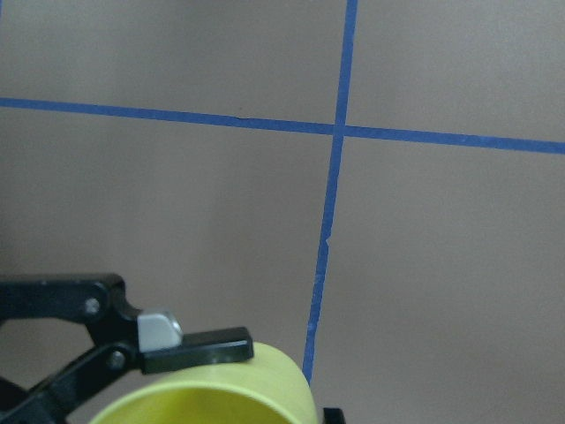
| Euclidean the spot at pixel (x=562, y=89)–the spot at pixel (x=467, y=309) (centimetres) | 20.2 |
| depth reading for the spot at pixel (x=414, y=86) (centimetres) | 36.3 |
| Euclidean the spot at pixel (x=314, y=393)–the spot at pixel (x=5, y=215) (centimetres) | 38.2 |
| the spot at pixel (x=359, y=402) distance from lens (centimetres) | 37.1 |
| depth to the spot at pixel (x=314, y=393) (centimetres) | 37.9 |
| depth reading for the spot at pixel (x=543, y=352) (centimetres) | 34.2 |
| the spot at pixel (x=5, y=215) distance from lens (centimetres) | 44.9 |
